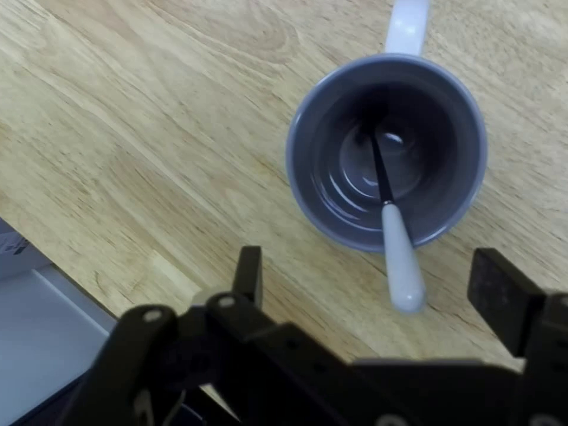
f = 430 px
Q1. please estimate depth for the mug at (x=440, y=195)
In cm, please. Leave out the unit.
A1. 20.8

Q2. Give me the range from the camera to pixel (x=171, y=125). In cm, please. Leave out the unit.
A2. 33.9

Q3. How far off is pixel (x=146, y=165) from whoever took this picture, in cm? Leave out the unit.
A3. 34.7

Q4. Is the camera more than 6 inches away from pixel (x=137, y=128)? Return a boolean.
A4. True

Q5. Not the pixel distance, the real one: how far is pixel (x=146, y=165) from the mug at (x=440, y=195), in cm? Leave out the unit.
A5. 23.3

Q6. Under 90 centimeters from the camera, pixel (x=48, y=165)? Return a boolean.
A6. True

